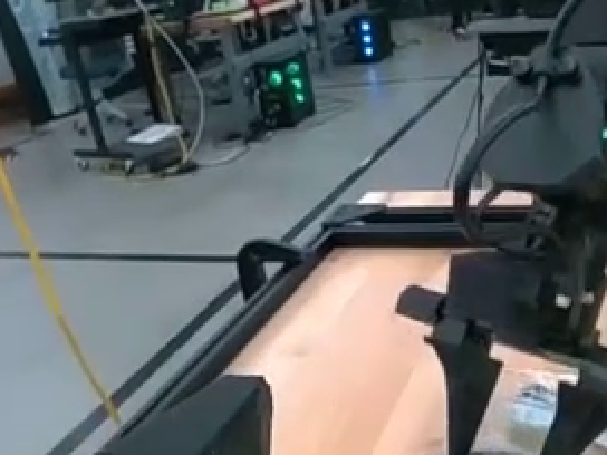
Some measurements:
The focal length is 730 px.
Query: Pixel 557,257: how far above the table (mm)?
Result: 139 mm
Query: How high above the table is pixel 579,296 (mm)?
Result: 116 mm
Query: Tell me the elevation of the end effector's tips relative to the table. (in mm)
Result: 244 mm
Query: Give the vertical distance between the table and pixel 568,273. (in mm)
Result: 132 mm
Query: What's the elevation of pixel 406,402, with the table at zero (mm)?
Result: 0 mm
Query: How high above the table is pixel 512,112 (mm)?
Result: 218 mm
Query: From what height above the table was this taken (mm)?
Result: 308 mm
